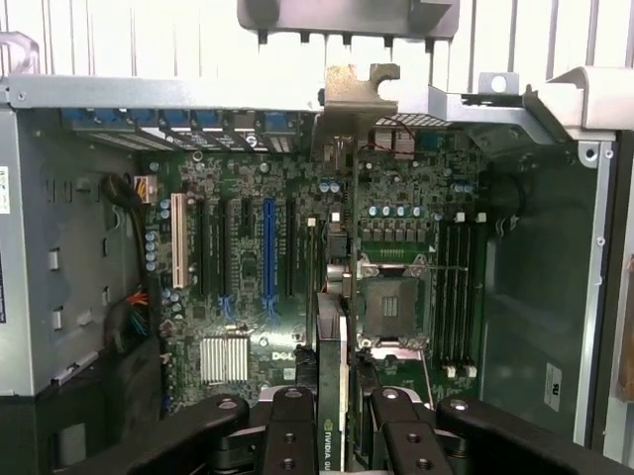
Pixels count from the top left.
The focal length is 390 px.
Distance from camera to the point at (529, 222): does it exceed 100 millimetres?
yes

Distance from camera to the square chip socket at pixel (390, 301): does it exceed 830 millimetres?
no

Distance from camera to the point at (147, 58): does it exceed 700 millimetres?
no

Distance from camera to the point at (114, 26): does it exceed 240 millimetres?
yes

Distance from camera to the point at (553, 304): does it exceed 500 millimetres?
no

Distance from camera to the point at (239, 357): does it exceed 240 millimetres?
yes

